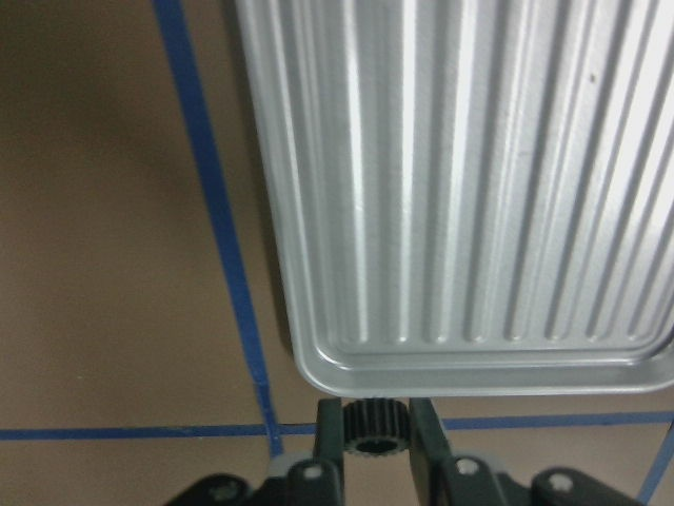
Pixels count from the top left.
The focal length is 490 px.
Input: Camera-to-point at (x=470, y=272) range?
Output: 25.2 cm.
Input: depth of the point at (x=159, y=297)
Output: About 26.7 cm from the camera.
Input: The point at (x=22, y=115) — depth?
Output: It's roughly 21.7 cm from the lens.
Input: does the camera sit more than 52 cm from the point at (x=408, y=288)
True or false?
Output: False
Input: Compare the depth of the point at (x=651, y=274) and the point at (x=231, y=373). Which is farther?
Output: Farther: the point at (x=231, y=373)
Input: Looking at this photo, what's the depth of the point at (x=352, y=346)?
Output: Approximately 28.0 cm.
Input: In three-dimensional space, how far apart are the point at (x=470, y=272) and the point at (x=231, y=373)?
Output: It's about 15.3 cm.
